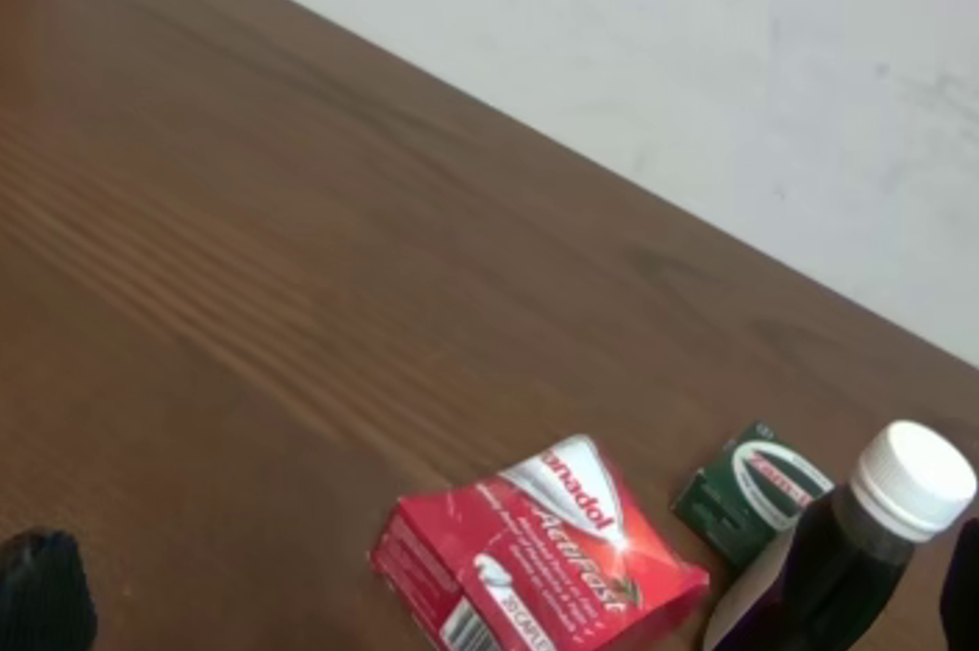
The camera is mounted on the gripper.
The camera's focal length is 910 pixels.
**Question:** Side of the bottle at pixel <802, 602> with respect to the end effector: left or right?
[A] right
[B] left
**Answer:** A

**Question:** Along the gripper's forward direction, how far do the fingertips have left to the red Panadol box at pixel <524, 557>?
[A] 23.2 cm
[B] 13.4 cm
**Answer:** B

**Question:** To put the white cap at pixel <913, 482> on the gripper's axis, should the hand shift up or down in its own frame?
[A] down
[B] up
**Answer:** A

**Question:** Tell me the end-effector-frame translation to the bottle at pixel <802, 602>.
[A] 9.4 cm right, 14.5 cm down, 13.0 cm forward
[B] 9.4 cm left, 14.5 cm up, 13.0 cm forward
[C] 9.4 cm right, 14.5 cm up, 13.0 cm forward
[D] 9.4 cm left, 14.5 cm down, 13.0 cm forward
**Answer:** A

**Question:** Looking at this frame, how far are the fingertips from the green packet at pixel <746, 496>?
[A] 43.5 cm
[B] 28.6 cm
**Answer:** B

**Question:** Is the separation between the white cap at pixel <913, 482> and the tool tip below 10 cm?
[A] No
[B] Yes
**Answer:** A

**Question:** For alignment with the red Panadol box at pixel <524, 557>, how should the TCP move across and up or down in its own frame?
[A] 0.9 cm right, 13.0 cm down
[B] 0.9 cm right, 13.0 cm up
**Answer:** A

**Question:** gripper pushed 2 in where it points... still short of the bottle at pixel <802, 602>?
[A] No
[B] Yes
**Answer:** B

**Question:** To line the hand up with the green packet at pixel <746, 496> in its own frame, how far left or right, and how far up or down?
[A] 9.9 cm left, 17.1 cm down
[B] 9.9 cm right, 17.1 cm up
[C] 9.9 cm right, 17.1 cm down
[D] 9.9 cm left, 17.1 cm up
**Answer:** C

